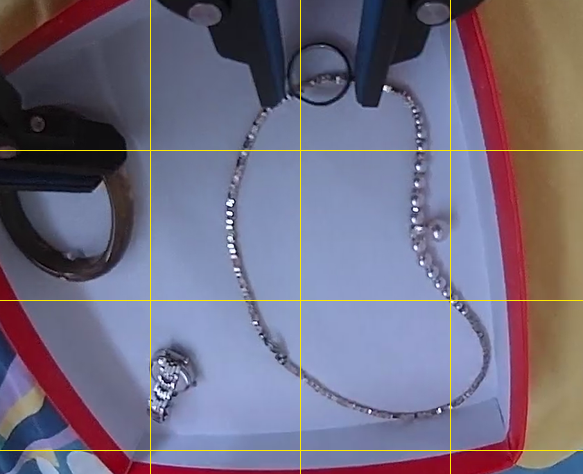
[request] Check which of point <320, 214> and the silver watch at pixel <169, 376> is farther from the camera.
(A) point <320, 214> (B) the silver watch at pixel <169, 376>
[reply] B
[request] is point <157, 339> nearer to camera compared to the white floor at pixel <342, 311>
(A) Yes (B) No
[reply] B
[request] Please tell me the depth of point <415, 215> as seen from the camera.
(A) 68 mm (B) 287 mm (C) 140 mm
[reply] C
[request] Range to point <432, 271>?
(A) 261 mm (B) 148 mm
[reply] B
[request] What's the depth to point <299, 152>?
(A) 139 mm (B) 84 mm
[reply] A
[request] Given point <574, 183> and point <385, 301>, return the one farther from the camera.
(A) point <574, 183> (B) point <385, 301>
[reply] B
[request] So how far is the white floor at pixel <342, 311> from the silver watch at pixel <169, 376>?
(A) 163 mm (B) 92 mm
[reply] B
